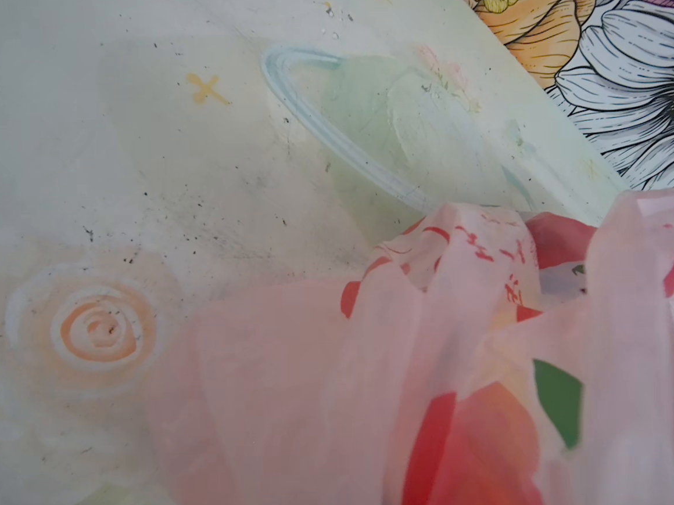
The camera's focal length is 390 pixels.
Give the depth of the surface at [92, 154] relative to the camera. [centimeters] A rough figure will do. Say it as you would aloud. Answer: Eighteen centimetres.
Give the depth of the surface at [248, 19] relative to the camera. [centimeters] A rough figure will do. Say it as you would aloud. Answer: Twenty-six centimetres.
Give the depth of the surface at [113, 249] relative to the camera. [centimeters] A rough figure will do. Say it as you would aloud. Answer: Seventeen centimetres.
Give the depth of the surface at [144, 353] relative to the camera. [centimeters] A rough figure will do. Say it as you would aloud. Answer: Sixteen centimetres.
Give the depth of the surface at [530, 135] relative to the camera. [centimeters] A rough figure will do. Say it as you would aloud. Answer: Forty-two centimetres.
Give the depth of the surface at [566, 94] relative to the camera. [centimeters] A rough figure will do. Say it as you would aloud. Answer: Forty-eight centimetres.
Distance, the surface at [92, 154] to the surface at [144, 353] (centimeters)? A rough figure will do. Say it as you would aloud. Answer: Nine centimetres.
